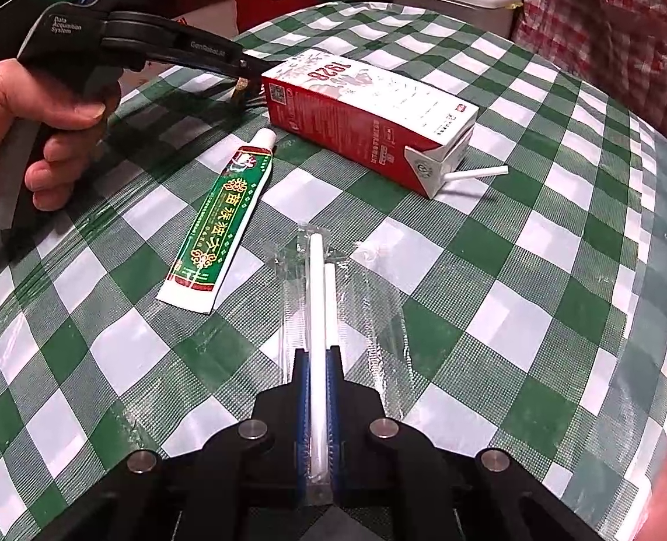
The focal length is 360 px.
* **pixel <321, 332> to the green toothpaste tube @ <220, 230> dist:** 8.3 cm
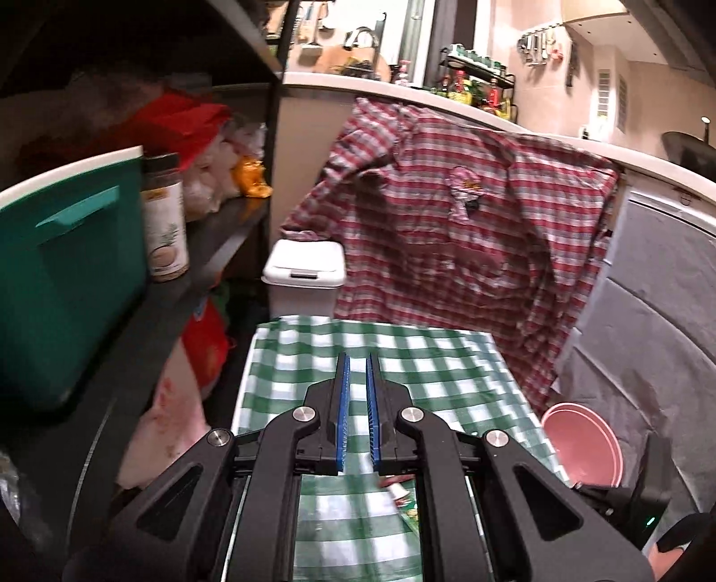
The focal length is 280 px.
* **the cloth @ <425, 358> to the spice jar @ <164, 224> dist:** 45.4 cm
